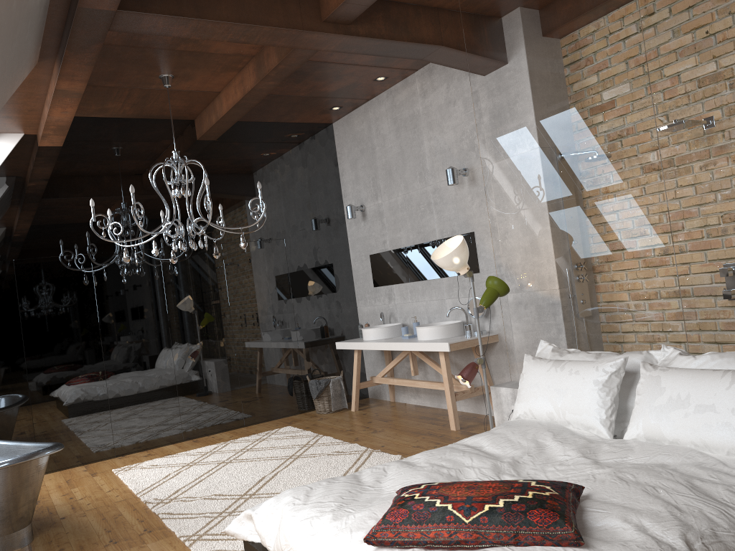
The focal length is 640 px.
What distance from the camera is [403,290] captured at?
6.84m

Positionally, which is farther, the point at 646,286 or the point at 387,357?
the point at 387,357

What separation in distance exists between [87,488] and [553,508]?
4290 millimetres

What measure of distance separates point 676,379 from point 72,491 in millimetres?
4557

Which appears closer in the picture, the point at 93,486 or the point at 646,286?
the point at 646,286

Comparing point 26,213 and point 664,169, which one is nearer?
point 664,169

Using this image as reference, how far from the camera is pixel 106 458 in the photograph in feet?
20.1

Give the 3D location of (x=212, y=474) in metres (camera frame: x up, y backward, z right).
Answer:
(-1.57, -5.03, -1.22)

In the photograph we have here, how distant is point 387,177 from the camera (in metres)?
6.88

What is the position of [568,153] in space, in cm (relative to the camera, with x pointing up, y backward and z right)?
(77, -401, 127)

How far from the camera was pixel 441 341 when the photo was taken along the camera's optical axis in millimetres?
5558

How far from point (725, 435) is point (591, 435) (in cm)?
70

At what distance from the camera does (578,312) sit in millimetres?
4069

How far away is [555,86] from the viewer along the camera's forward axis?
4.04 meters

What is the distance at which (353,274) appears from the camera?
25.3 feet

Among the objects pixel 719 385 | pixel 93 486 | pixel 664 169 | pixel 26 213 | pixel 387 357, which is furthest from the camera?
pixel 387 357

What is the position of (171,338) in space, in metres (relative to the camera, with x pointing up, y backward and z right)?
(-0.65, -6.54, -2.02)

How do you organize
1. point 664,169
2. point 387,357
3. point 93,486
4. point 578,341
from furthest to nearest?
point 387,357 → point 93,486 → point 578,341 → point 664,169

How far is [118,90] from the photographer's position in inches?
225

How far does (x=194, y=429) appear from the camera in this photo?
6587 mm

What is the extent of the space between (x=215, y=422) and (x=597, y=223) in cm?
453

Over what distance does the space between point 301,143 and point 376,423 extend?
3.40m

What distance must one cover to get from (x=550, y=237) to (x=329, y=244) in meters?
3.78
